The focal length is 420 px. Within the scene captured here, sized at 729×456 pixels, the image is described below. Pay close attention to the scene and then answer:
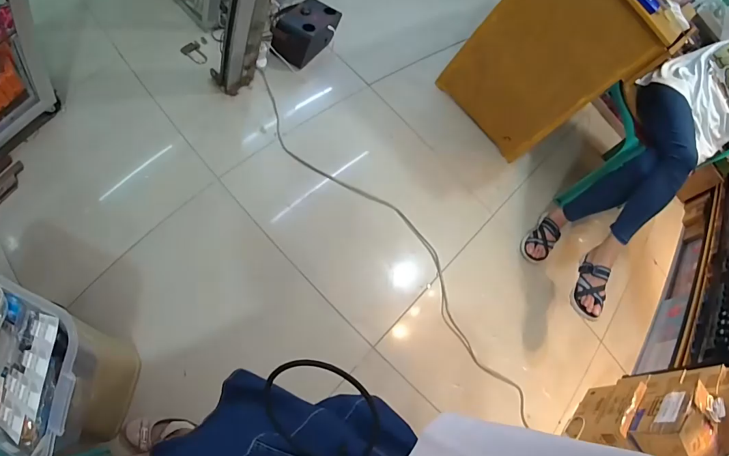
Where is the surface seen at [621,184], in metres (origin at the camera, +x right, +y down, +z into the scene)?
(0.755, -0.152, 1.081)

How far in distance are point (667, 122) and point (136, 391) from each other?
1556 millimetres

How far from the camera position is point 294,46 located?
47.05 inches

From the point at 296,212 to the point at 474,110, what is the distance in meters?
0.787

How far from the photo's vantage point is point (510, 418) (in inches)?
41.27

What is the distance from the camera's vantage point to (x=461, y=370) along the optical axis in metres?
1.058

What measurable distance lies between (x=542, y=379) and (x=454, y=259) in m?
0.456

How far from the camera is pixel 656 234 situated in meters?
1.631

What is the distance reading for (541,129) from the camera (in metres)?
1.293

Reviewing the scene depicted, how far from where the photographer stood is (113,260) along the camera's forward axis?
91.4 centimetres

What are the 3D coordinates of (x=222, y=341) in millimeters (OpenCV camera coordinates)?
(-332, 248, 901)

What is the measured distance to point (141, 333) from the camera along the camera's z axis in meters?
0.876

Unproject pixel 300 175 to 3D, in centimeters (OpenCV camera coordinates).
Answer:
(-17.5, -14.2, 112.2)

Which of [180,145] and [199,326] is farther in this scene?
[180,145]

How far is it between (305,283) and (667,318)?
1.388 m

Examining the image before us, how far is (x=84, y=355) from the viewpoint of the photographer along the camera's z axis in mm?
561

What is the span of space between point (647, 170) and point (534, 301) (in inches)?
21.67

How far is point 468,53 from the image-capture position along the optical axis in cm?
128.2

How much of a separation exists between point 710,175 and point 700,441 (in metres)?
1.530
